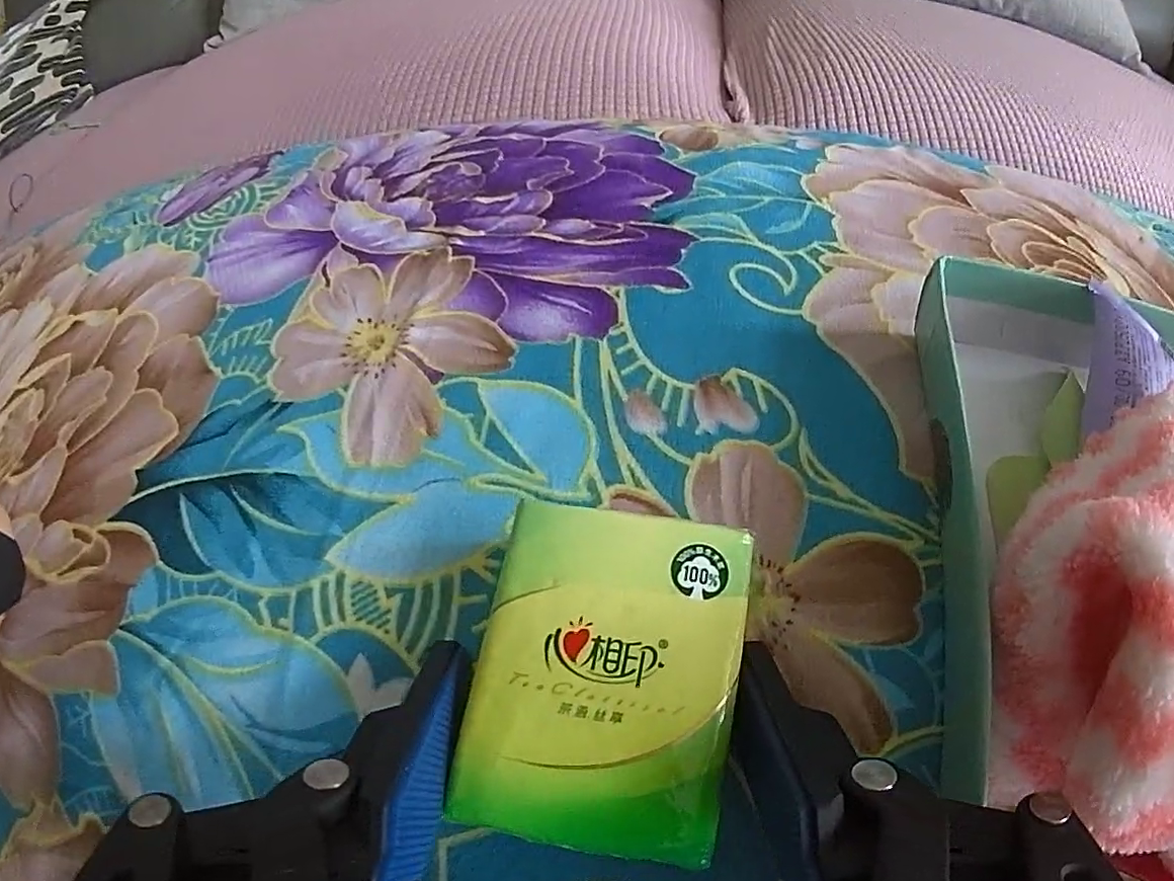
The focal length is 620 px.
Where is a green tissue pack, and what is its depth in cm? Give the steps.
Location: (607, 683)
Edges: (476, 659), (733, 702)
Span in the image = sqrt((733 - 476)**2 + (702 - 659)**2) = 261 px
Physical span ~ 4.5 cm
Depth = focal length * physical span / span in the image = 620 * 4.5 / 261 = 10.7 cm
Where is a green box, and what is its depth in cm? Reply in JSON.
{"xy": [950, 424], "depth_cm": 12.4}
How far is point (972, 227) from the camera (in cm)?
19.2
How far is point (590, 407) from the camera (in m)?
0.160
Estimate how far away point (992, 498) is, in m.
0.131
